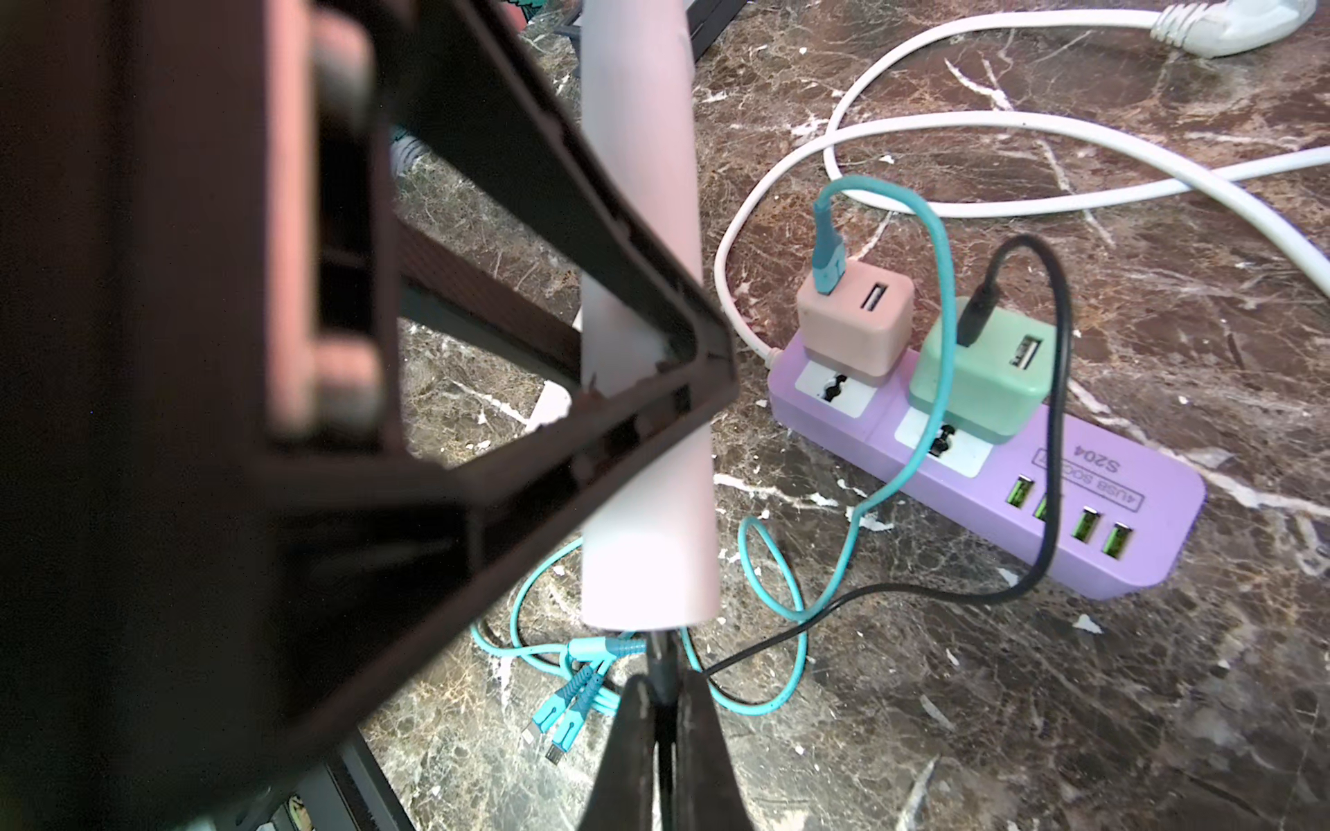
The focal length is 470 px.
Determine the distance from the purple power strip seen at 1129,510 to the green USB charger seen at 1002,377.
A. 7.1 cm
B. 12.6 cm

A.

